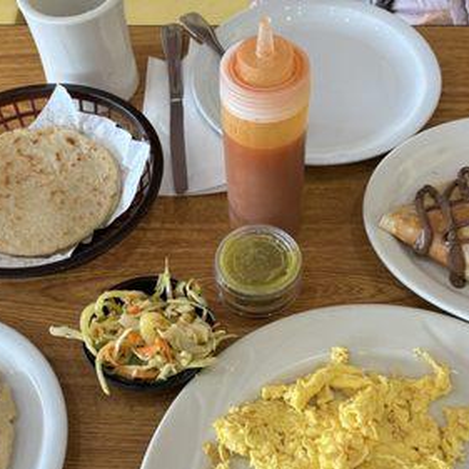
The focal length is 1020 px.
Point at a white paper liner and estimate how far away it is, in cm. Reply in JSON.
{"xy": [47, 117], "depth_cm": 82.9}
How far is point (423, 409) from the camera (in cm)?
70.1
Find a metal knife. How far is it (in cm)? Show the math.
Position in the image: (176, 104)
Edge pixels: (172, 24), (179, 194)
Size in pixels = √((179 - 172)² + (194 - 24)²) = 170 px
Physical size ≈ 14.1 cm
Depth = focal length × physical size / size in pixels = 1020 × 14.1 / 170 = 84.6 cm
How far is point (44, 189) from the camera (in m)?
0.791
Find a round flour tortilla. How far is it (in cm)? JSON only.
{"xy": [39, 191], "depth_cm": 79.1}
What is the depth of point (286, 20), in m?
0.903
